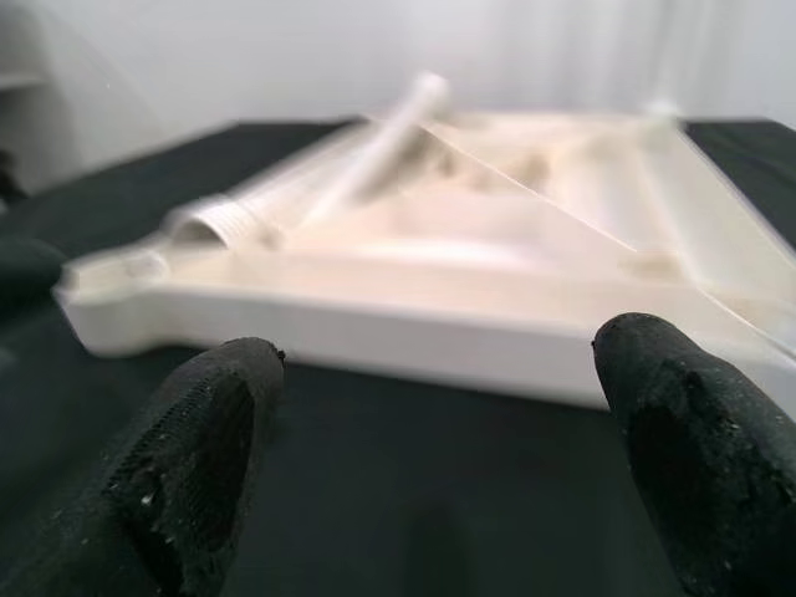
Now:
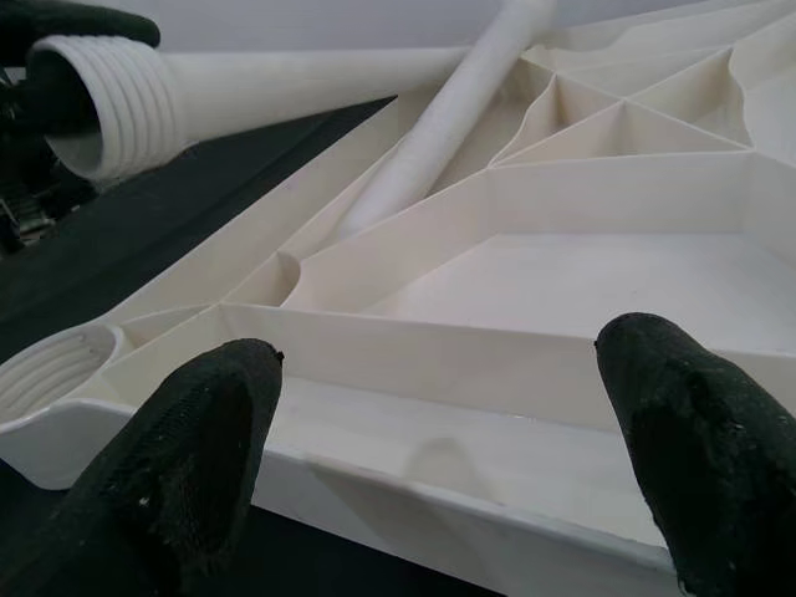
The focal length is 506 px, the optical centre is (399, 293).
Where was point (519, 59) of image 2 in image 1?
[423, 129]
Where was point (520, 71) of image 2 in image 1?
[425, 138]
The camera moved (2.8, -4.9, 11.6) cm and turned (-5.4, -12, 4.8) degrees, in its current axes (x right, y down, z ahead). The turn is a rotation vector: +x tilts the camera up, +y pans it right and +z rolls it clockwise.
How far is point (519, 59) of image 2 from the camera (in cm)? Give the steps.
Match in image 1: (423, 129)
Lens distortion: small
Corrected for the turn = (423, 129) rotated by (5.4, 12, -4.8) degrees = (518, 62)
Shift in y = 62 - 59 = 3 px, too small to triangulate
Depth by eye ≈ 36.4 cm
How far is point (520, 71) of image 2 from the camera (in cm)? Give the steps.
Match in image 1: (425, 138)
Lens distortion: small
Corrected for the turn = (425, 138) rotated by (5.4, 12, -4.8) degrees = (521, 72)
Shift in x = 521 - 520 = 1 px, too small to triangulate
Depth by eye ≈ 36.5 cm
